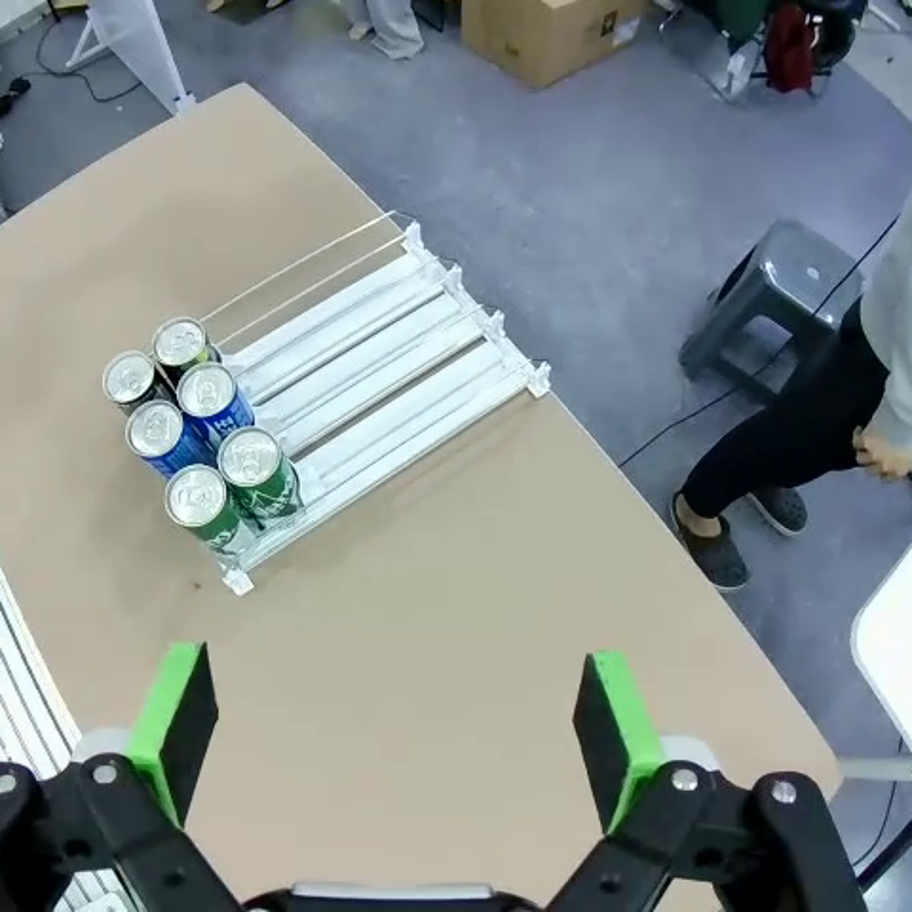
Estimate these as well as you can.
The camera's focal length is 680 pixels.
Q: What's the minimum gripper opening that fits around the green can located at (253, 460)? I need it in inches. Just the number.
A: 1.9
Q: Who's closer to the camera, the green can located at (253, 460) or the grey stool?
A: green can
